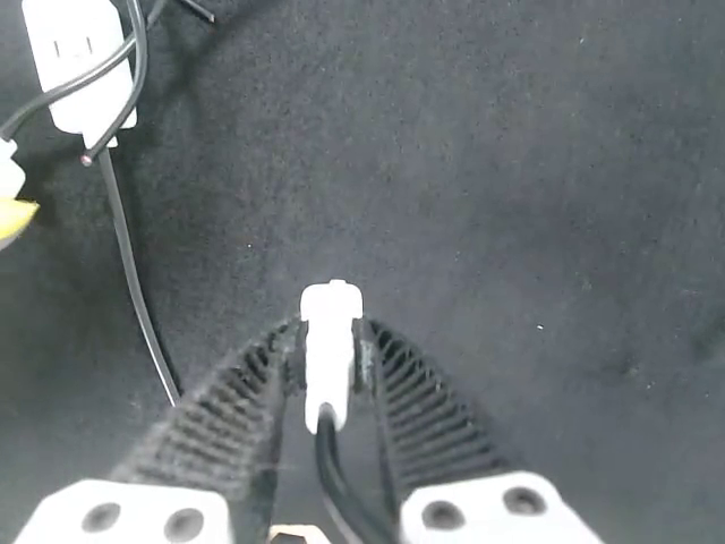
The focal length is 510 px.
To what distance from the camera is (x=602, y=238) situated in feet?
0.795

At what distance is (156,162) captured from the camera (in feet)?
0.726

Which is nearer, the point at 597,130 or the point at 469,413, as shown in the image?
the point at 469,413

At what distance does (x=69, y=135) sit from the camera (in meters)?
0.217

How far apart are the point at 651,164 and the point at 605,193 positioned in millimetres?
25

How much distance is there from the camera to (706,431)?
26.2cm

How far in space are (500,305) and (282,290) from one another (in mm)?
102

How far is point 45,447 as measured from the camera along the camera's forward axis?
0.235m

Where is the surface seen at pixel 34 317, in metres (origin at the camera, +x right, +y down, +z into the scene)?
(-0.141, 0.023, 0.226)

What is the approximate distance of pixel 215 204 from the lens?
226mm

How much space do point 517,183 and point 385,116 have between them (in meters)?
0.067

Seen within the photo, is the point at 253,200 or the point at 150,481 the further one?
the point at 253,200

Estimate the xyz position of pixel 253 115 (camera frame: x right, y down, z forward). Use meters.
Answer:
(-0.045, -0.064, 0.222)

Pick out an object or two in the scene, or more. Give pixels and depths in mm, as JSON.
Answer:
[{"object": "white plug", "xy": [331, 307], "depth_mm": 130}]

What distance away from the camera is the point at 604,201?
0.240m

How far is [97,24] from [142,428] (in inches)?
6.75

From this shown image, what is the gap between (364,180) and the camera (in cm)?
22.9

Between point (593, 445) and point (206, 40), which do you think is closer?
point (206, 40)
